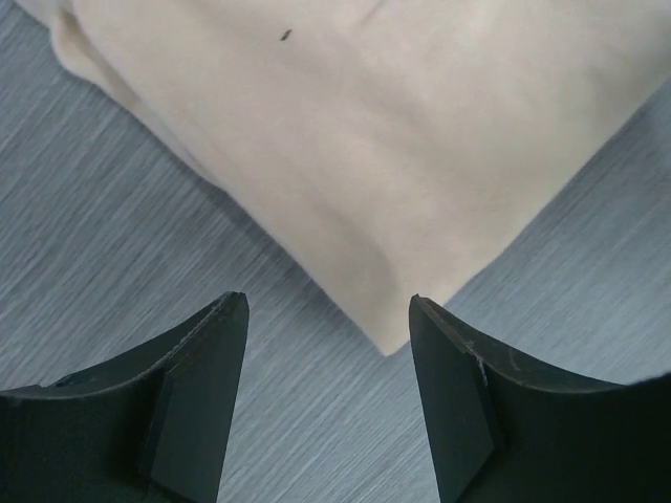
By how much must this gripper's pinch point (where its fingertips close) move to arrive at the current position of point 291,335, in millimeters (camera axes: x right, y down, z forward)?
(-18, 22, 50)

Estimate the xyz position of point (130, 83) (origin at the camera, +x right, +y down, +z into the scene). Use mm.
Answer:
(-80, -66, 158)

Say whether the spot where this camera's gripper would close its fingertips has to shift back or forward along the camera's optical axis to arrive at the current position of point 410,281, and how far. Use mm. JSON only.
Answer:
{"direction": "forward", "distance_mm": 38}

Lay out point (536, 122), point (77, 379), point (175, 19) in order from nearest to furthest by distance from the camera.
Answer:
1. point (77, 379)
2. point (175, 19)
3. point (536, 122)

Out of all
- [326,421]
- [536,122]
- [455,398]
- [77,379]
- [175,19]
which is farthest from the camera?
[326,421]

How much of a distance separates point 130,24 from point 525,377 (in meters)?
0.17

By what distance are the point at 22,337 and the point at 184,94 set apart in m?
0.14

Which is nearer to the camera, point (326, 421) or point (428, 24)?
point (428, 24)

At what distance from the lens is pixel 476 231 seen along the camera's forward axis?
0.19 m

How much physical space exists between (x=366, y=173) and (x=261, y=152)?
44 mm

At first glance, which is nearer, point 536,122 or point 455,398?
point 455,398

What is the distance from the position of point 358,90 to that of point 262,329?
0.380 ft

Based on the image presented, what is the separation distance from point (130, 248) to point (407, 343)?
138 mm

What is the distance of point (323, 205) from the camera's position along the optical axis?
174 millimetres

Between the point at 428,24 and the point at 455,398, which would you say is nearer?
the point at 455,398

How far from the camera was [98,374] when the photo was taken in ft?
0.25

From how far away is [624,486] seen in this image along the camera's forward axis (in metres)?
0.05

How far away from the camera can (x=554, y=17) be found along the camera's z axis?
0.553 ft

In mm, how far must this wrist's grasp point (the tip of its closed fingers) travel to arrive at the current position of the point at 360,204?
49

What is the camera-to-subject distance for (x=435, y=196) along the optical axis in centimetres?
18.0

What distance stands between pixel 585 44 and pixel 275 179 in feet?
0.47

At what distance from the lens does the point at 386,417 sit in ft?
0.70

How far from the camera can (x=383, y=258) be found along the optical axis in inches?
7.17

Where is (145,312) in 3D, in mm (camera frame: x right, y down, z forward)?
(-89, 27, 191)

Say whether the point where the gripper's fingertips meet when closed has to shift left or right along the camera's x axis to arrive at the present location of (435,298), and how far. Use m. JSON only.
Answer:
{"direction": "right", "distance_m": 0.050}

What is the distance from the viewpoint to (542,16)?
168 millimetres

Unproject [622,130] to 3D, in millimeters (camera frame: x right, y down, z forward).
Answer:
(136, -59, 194)
